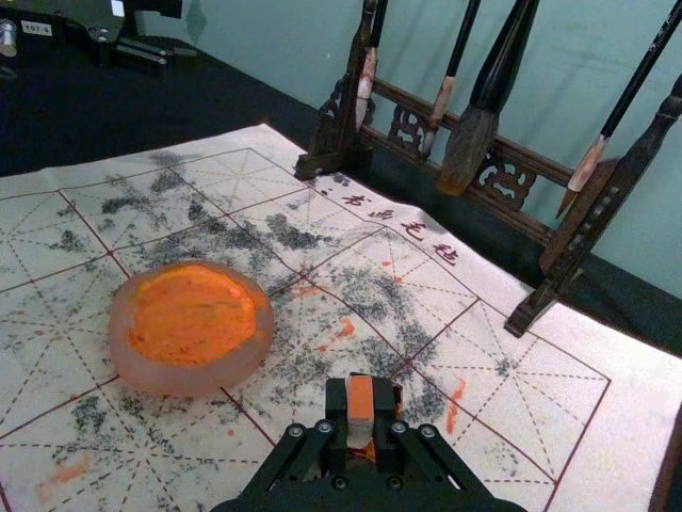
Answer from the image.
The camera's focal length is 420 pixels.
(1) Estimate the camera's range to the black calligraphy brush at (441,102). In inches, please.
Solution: About 13.0 inches
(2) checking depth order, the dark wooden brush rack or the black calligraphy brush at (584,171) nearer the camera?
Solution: The black calligraphy brush
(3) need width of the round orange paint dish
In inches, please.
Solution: About 3.6 inches
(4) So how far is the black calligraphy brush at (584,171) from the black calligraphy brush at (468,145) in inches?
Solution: About 3.1 inches
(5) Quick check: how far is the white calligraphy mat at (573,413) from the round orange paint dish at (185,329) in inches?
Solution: About 9.3 inches
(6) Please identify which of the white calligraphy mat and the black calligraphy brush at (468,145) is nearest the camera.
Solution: The white calligraphy mat
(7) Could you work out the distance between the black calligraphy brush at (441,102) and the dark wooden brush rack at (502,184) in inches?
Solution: About 3.1 inches
